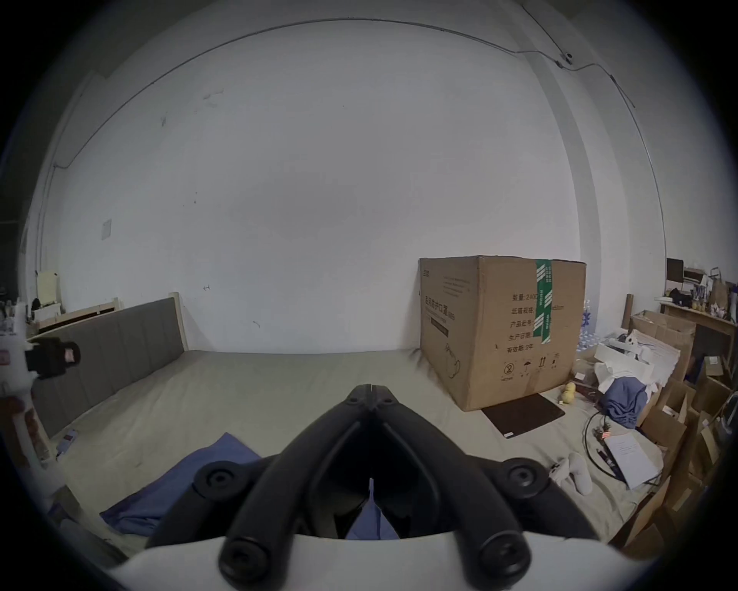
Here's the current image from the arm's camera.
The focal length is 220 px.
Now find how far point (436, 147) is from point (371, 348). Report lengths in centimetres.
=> 122.9
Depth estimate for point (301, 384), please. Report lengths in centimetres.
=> 81.2
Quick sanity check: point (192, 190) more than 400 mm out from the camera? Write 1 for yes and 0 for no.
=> 1
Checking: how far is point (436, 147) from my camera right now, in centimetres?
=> 104.6
